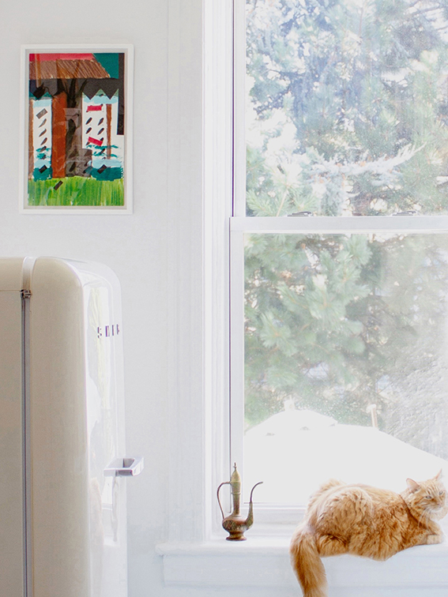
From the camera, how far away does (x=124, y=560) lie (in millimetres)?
2226

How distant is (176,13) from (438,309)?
117cm

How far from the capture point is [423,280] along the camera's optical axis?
2.97 metres

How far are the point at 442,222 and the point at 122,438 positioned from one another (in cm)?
128

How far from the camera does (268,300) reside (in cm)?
301

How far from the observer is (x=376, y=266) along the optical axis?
298 cm

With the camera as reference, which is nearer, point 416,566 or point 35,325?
point 35,325

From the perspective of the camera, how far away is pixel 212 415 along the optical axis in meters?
2.94

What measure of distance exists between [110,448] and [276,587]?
94 cm

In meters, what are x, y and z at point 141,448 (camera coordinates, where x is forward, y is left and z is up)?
(2.85, 0.24, -0.45)

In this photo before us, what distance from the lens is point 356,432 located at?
2.96m

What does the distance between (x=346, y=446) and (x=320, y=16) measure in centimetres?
134

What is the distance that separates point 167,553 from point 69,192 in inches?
43.0

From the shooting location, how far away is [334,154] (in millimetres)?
3027

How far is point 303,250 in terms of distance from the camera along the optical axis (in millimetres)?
3010

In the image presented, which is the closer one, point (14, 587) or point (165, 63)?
point (14, 587)

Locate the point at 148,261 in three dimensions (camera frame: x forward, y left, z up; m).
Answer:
(2.86, 0.22, 0.10)

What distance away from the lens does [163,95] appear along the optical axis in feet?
9.48

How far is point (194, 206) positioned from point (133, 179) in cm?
19

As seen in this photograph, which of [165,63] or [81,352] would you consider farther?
[165,63]

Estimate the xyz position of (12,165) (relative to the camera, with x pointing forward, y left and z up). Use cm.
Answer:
(292, 61, 38)
